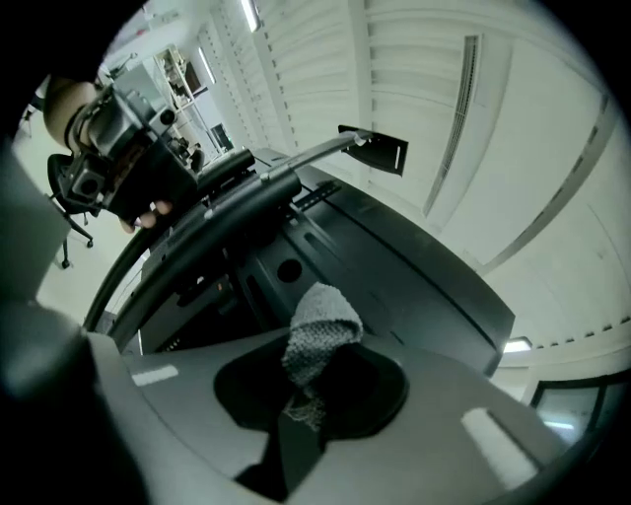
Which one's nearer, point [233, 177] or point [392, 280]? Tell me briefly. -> Should be point [392, 280].
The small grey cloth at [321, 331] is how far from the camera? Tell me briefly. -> The small grey cloth at [321, 331] sits about 69 millimeters away.
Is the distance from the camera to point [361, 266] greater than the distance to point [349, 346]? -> Yep
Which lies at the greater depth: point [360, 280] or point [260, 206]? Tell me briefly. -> Point [260, 206] is further.
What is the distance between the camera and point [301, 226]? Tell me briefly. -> Estimated at 203 millimeters.
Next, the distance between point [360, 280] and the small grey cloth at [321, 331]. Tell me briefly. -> The distance is about 96 millimeters.
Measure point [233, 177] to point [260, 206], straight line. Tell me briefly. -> They're about 222 millimeters apart.
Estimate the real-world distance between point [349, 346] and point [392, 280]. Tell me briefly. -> Just about 192 millimeters.
